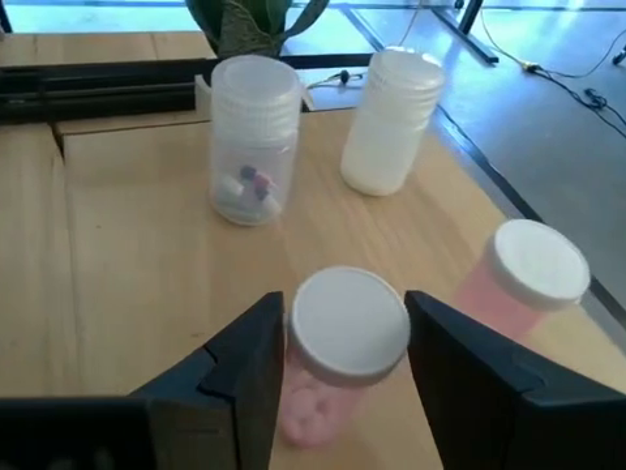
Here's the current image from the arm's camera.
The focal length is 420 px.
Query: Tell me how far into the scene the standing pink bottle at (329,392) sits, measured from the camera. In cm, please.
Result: It's 9.3 cm away.
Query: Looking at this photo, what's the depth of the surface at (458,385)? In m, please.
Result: That's 0.076 m.
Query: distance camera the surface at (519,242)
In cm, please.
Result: Estimated at 11.4 cm.
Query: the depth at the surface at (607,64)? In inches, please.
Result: Approximately 120.0 in.
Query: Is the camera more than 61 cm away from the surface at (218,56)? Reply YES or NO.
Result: NO
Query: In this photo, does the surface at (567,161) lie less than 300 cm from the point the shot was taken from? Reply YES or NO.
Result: YES
